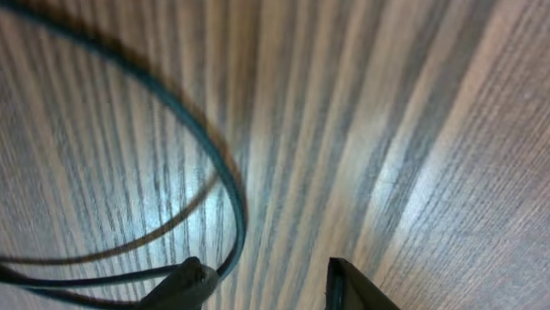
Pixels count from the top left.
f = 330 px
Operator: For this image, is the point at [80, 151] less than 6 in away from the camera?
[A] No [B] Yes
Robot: B
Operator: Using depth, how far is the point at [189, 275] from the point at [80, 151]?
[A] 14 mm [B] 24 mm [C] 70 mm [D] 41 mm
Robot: C
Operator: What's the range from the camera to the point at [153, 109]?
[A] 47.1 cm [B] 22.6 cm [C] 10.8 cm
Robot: C
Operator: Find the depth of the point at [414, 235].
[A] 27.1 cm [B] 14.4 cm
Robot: B
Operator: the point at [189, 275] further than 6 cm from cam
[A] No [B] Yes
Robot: B
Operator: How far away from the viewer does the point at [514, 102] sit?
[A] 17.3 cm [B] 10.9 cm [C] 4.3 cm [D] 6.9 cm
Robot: B
